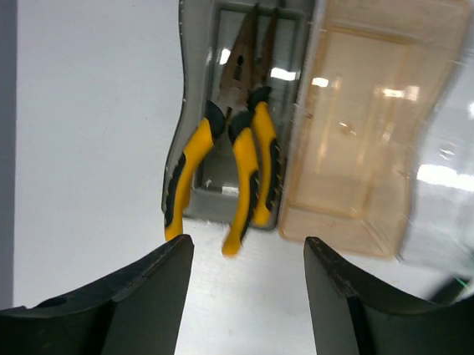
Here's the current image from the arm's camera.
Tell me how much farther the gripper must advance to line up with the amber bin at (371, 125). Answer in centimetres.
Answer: approx. 13.4 cm
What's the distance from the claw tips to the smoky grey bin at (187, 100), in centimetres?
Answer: approx. 12.3 cm
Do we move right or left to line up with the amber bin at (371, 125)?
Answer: right
